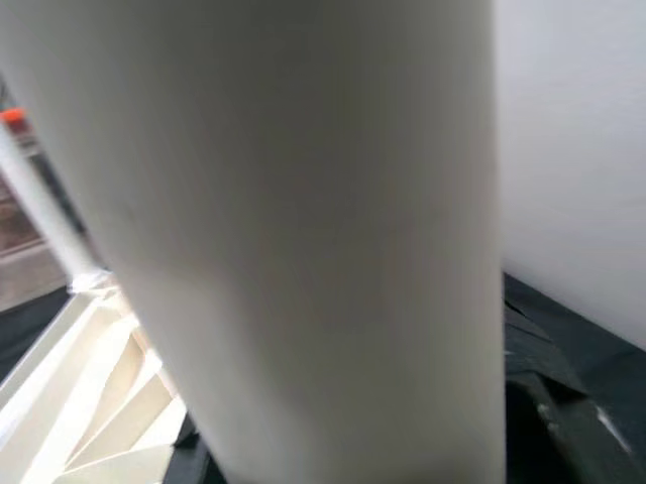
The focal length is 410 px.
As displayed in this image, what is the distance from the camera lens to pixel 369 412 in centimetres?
6.1

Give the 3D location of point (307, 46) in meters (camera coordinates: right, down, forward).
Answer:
(-0.002, -0.020, 0.042)

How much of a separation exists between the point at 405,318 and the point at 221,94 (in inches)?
1.41

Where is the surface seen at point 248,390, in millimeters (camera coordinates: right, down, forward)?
(-11, 23, 60)

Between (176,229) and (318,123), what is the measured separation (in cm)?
2.1

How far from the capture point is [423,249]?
0.171 feet

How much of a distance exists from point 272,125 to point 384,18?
1.6 cm

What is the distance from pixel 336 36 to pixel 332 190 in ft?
0.053

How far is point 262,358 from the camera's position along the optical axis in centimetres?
5.6

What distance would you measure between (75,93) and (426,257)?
4.5cm

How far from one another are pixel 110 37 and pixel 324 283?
35mm

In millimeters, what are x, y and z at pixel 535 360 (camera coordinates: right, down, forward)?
(34, 20, 66)

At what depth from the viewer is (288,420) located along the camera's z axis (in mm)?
62

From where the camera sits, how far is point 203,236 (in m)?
0.049

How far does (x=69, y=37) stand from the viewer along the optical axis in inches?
1.66

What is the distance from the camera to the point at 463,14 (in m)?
0.044

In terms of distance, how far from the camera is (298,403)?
6.0cm

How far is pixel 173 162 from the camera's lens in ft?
0.151
